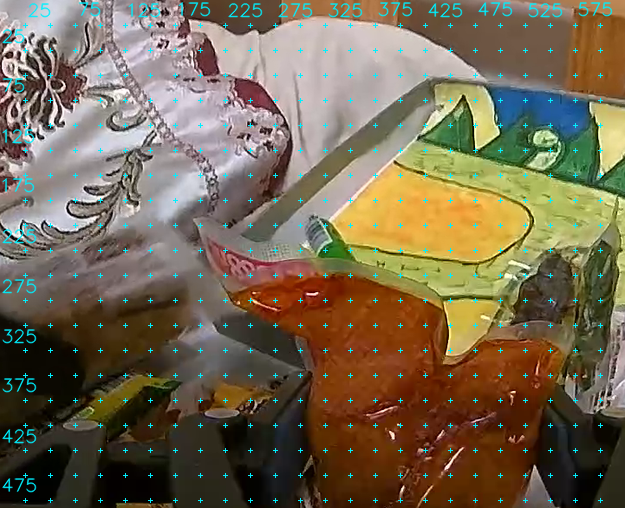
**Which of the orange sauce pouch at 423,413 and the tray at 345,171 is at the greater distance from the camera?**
the tray

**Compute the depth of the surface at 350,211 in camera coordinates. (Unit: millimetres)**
405 millimetres

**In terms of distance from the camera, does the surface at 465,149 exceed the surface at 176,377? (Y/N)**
Y

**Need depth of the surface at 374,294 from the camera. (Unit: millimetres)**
135 millimetres

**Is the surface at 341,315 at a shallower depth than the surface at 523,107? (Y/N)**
Y

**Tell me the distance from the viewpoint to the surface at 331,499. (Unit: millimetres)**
117 millimetres

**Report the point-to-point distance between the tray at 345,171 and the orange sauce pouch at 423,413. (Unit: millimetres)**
307 millimetres

